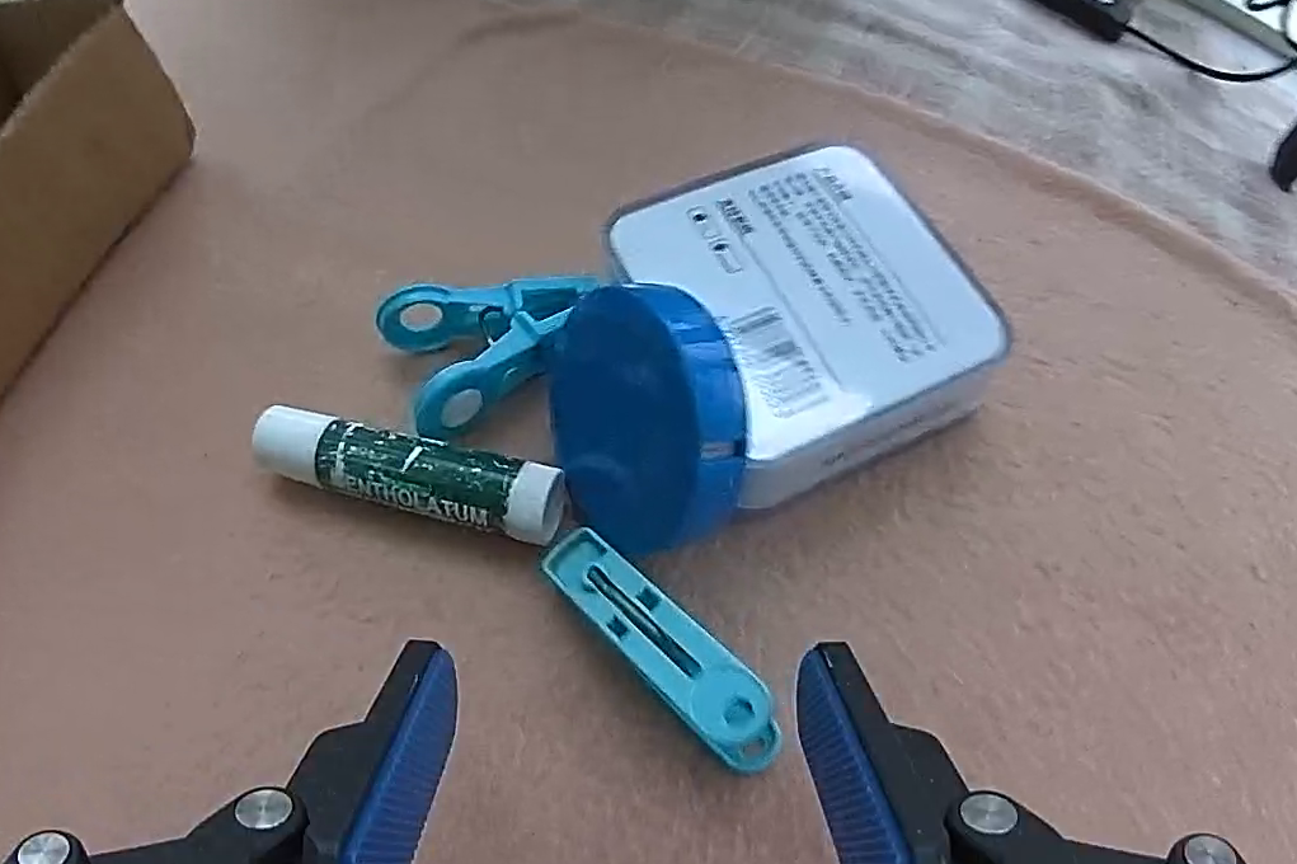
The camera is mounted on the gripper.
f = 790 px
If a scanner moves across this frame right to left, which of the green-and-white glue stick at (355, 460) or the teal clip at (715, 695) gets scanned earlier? The teal clip.
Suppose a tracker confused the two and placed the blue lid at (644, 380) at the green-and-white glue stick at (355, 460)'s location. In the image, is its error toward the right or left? Left.
